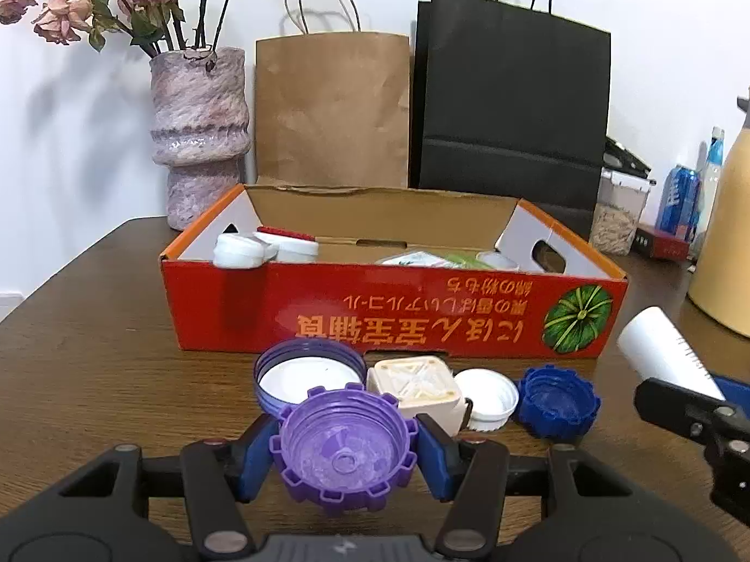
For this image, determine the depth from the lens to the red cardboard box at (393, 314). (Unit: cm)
It's roughly 25.7 centimeters from the lens.

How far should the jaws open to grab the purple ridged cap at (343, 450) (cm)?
Around 4.6 centimeters across.

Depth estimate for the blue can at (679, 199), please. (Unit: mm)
522 millimeters from the camera.

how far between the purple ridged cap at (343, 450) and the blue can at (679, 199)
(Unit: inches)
29.9 inches or so.

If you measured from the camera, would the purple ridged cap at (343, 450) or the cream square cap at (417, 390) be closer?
The closer one is the purple ridged cap.

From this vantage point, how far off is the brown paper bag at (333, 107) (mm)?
466 millimeters, roughly.

